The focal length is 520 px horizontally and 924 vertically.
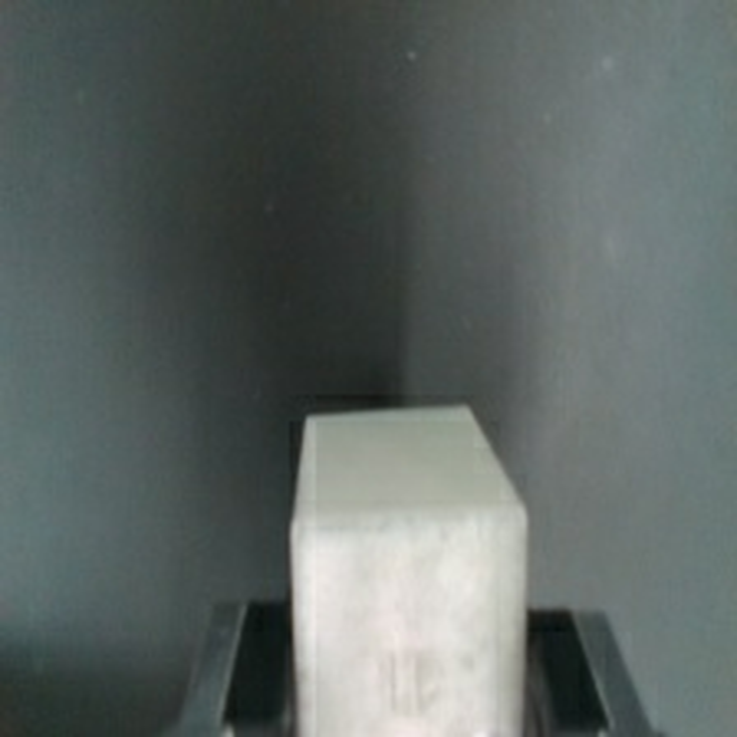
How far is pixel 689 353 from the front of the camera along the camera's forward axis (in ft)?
0.402

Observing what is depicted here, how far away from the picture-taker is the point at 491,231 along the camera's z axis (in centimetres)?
11.5

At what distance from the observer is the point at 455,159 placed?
0.112 metres

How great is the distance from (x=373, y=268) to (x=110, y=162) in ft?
0.179

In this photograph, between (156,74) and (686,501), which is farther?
(686,501)

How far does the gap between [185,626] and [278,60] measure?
0.244 ft

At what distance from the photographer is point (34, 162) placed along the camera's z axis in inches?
4.01

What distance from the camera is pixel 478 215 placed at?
0.374 ft

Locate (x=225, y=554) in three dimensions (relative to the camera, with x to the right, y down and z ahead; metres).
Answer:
(-0.034, 0.025, 0.119)

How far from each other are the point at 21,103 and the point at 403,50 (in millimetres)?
74

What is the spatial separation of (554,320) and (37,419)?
112mm

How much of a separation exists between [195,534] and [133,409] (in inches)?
0.81

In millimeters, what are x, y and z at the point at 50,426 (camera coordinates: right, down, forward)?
(-68, 7, 110)

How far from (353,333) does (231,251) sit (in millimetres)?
28

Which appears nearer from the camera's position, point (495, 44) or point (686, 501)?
point (495, 44)

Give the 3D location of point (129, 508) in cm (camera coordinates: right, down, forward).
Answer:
(-5.4, 1.8, 11.5)

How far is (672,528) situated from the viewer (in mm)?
129

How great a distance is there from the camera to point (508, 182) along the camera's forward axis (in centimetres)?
11.3

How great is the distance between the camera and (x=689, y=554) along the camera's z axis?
13.1cm

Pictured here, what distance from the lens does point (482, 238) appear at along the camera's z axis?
4.52 inches
